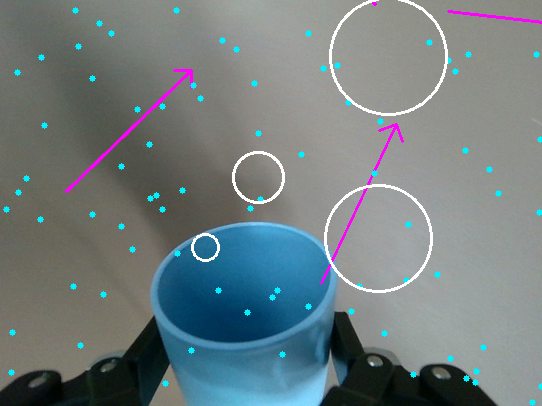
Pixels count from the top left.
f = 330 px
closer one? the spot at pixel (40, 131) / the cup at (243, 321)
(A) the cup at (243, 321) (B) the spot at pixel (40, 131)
(A)
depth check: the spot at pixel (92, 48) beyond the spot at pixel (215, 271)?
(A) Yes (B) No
(A)
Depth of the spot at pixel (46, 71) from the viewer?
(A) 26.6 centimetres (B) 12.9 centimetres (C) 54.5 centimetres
(A)
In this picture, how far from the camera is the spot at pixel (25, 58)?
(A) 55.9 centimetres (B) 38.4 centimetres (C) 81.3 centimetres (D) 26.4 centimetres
(D)
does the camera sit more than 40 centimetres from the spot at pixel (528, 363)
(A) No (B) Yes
(A)
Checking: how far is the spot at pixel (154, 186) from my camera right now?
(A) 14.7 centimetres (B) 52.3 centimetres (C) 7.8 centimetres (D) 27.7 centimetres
(D)
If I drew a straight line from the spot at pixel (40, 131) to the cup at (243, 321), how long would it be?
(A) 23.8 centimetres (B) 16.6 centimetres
(A)
